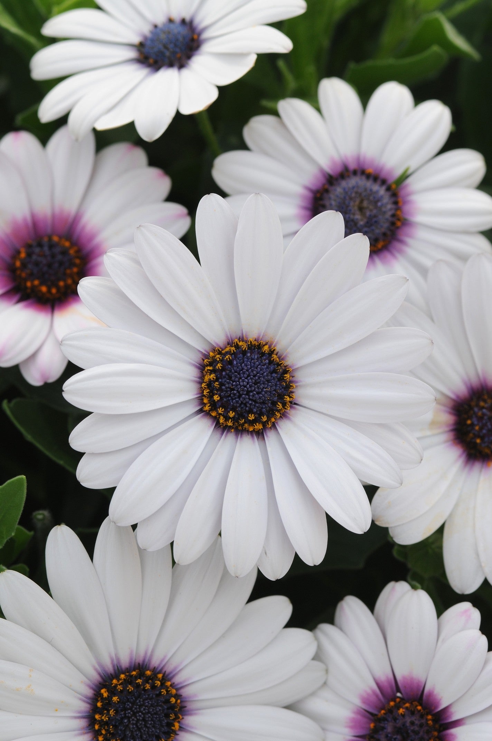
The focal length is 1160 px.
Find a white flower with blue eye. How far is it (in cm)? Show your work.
Location: (245, 387)
Edges: (189, 562), (272, 206)
Apparent span = sqrt((272 - 189)^2 + (562 - 206)^2) = 366 px
True span ≈ 5.7 cm
Distance = focal length * true span / apparent span = 1160 * 5.7 / 366 = 18.1 cm
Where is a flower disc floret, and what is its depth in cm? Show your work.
Location: (247, 385)
Edges: (209, 351), (280, 416)
Apparent span = sqrt((280 - 209)^2 + (416 - 351)^2) = 96 px
True span ≈ 1.6 cm
Distance = focal length * true span / apparent span = 1160 * 1.6 / 96 = 19.3 cm
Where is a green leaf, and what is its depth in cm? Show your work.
Location: (396, 69)
Edges: (346, 79), (448, 58)
Apparent span = sqrt((448 - 346)^2 + (79 - 58)^2) = 104 px
True span ≈ 2.1 cm
Distance = focal length * true span / apparent span = 1160 * 2.1 / 104 = 23.4 cm
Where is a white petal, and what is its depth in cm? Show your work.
Location: (120, 585)
Edges: (108, 517), (127, 662)
Apparent span = sqrt((127 - 108)^2 + (662 - 517)^2) = 146 px
True span ≈ 2.3 cm
Distance = focal length * true span / apparent span = 1160 * 2.3 / 146 = 18.3 cm
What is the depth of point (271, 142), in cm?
20.6
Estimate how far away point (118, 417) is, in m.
0.178
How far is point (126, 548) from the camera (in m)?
0.183
